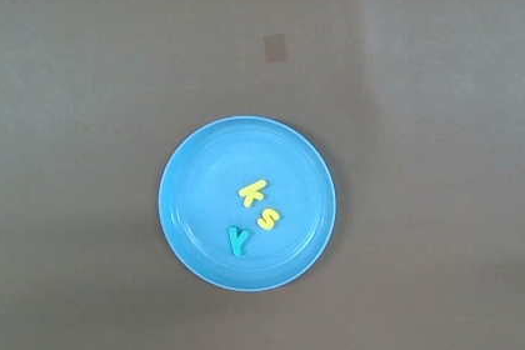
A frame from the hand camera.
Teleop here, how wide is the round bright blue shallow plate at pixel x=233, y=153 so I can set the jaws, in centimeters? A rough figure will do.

I'd put it at 20 centimeters.

